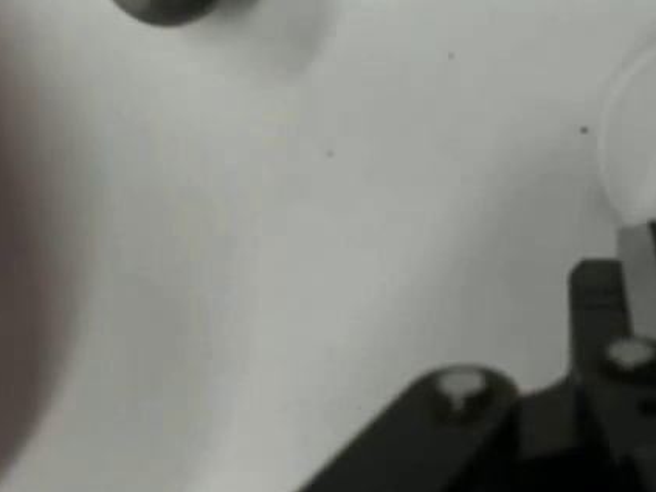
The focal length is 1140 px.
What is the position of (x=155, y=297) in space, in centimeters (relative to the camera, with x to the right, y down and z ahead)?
(-3.3, 1.0, 24.0)

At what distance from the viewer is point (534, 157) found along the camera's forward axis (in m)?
0.215

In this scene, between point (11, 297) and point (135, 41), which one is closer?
point (135, 41)

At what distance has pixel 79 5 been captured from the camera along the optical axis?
225 mm

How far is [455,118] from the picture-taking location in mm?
216

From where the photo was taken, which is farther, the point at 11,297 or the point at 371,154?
the point at 11,297

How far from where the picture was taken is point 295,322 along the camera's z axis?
23.5 centimetres

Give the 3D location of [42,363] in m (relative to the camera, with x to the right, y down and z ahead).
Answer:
(-0.056, 0.023, 0.249)

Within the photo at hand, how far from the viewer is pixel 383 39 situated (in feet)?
0.705

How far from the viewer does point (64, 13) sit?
227 mm

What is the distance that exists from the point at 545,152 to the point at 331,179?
42 mm

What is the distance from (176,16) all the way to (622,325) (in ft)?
0.361

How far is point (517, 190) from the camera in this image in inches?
8.56

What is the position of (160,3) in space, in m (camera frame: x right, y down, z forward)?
(-0.029, -0.044, 0.212)

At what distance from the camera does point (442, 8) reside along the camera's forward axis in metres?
0.211

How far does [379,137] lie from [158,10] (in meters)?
0.046

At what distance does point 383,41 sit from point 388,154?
22mm

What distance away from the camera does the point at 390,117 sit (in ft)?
0.718

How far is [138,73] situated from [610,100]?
0.295ft

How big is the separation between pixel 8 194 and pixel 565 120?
4.33 inches
